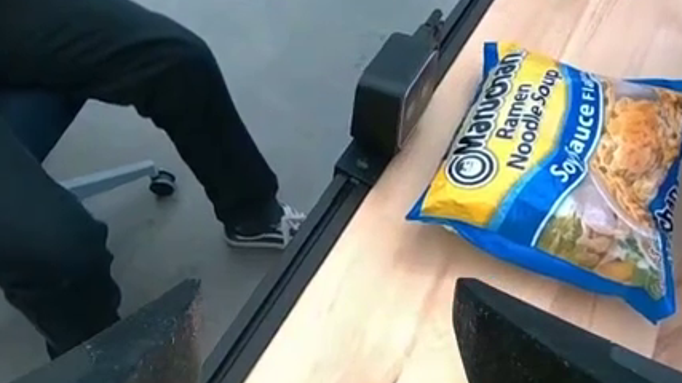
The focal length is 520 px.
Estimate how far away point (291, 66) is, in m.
1.44
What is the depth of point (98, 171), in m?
1.25
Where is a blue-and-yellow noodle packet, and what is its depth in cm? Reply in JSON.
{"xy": [551, 189], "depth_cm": 22.8}
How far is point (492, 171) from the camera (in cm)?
23.6
